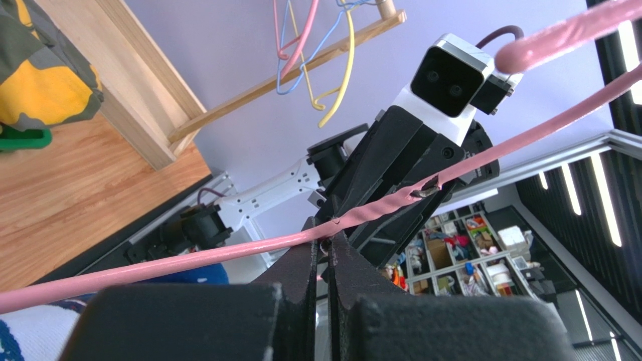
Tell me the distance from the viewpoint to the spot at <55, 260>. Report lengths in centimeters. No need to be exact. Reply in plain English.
Relative to the camera, the spot at <55, 260> sits at a depth of 46 cm.
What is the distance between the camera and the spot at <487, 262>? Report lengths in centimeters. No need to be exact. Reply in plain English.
The camera is separated from the spot at <487, 262> by 464 cm.
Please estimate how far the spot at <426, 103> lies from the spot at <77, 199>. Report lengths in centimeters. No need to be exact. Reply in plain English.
The direct distance between the spot at <426, 103> and the spot at <77, 199> works out to 56 cm.
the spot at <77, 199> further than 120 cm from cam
No
